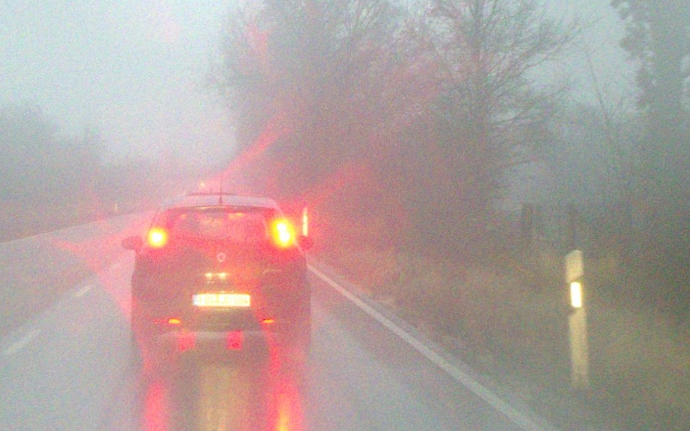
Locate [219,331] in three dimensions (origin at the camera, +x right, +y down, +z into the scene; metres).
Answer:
(-1.10, 1.01, 21.15)

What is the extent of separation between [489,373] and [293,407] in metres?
2.98

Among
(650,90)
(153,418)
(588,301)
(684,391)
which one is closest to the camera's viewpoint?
(684,391)

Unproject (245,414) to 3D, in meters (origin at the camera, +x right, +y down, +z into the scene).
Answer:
(-0.87, 1.74, 21.20)

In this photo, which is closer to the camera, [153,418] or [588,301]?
[588,301]

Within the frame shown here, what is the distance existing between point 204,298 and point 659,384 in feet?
14.9

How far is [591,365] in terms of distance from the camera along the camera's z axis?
18429 mm

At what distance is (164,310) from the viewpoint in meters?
21.1

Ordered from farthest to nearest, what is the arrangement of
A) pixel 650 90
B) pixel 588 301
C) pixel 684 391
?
pixel 650 90
pixel 588 301
pixel 684 391

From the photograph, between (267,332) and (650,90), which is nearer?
(267,332)

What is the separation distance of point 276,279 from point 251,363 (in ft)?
2.51

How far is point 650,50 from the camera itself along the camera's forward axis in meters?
28.8

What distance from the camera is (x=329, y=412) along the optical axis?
2113cm

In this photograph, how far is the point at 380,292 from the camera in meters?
21.1

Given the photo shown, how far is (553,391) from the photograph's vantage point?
60.4ft

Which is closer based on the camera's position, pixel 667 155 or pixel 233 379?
pixel 233 379

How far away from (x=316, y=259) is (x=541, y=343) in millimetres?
3212

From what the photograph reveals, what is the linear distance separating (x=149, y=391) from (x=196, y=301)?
2.88 feet

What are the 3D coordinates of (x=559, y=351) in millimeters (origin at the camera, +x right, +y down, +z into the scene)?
(1639, 1031, 18553)

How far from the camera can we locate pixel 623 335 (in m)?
18.6

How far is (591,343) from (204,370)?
13.5ft

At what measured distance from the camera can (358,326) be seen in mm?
21334

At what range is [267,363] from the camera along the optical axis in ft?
69.4
